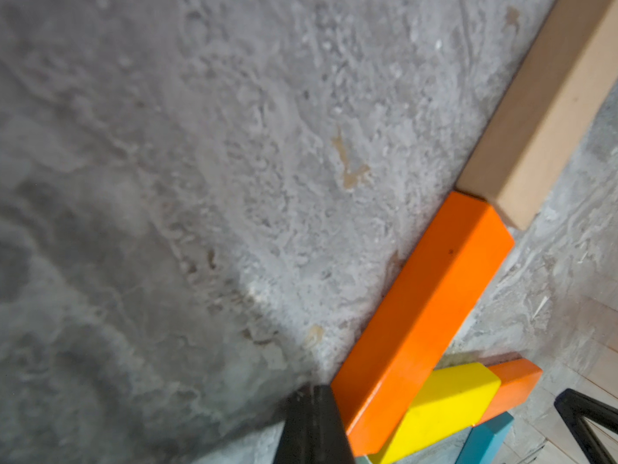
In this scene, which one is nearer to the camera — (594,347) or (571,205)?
(571,205)

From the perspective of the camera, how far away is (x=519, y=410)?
301 mm

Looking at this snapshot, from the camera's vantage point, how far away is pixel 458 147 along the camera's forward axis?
0.088m

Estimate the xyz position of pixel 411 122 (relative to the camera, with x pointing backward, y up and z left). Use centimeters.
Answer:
(-7.5, 2.6, -2.6)

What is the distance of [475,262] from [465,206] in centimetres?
1.7

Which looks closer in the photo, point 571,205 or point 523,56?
point 523,56

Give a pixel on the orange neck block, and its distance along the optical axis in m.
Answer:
[421,328], 0.090 m

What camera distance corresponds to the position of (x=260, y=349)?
0.077 metres

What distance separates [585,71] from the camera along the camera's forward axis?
0.081 metres

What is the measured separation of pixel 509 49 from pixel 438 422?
0.137 metres

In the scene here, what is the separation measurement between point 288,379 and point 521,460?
62.7cm

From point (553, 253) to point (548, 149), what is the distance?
0.375 feet

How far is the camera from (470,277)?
0.306ft

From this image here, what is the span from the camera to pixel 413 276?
92 millimetres

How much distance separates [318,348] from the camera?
9.0 centimetres

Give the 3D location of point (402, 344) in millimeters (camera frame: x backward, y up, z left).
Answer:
(-88, -32, -28)

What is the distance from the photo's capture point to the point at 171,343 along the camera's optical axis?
0.206 feet

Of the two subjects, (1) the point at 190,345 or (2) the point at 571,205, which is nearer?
(1) the point at 190,345
